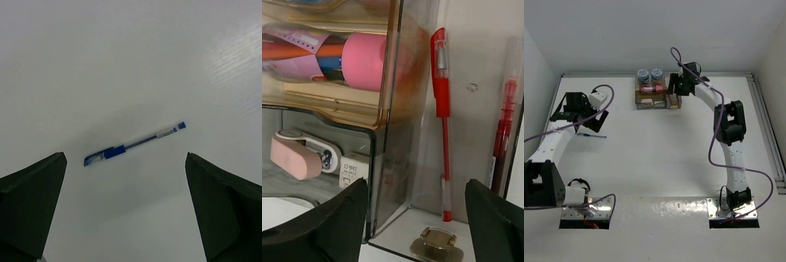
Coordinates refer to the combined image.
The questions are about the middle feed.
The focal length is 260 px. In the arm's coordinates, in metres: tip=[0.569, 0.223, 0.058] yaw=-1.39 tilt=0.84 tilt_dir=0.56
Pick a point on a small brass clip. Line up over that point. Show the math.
Small brass clip: at (436, 247)
Spot straight below the gripper: (447, 166)
Offset right in the image ≈ 0.003 m
Offset up in the image ≈ -0.050 m
Image right, in the arm's axes = (cos(yaw), sin(yaw)) = (cos(-1.39), sin(-1.39)) = (0.180, -0.984)
Image up, in the arm's axes = (-sin(yaw), cos(yaw)) = (0.984, 0.180)
Move = offset right * image right + offset up * image up = 0.003 * (0.180, -0.984) + (-0.050) * (0.984, 0.180) = (-0.049, -0.012) m
New position = tip + move = (0.569, 0.223) + (-0.049, -0.012) = (0.520, 0.211) m
Distance to move = sqrt((-0.049)^2 + (-0.012)^2) = 0.050 m
Lined up before the move (within 0.02 m)? 0.050 >= 0.02, so no
